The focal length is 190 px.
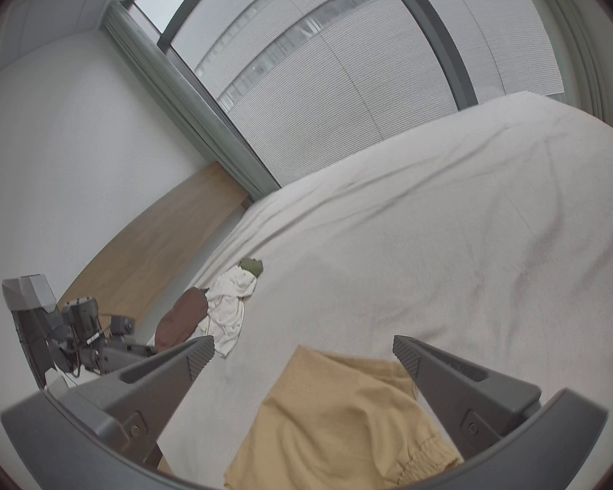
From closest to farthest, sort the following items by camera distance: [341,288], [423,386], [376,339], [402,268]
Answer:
[423,386]
[376,339]
[402,268]
[341,288]

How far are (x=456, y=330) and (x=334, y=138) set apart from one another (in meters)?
1.20

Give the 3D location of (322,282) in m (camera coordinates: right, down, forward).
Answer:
(0.034, 0.080, 0.399)

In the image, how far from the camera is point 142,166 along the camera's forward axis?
918 mm

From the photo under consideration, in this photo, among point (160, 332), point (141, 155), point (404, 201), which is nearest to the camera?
point (404, 201)

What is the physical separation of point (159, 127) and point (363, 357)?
5.711 ft

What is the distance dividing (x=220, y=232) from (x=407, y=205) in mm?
1194

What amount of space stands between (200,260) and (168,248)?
0.706ft

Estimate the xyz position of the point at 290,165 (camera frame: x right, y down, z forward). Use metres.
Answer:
(-0.112, -0.571, 1.306)

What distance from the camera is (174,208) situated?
1004mm

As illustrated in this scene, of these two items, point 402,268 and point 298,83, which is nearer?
point 402,268

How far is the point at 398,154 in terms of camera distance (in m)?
0.65

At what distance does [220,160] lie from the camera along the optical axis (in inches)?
50.29

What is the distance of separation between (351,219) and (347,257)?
0.14 meters

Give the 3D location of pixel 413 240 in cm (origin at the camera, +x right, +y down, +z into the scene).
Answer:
(20.2, -0.8, 33.0)

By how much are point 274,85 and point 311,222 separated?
1.01 meters

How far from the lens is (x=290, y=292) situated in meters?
0.44

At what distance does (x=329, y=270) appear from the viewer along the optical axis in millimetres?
415

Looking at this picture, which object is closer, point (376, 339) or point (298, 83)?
point (376, 339)

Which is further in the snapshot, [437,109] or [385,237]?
[437,109]

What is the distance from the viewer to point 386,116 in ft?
3.01

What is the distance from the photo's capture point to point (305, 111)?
1.03 metres

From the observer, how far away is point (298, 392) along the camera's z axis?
20.6 cm
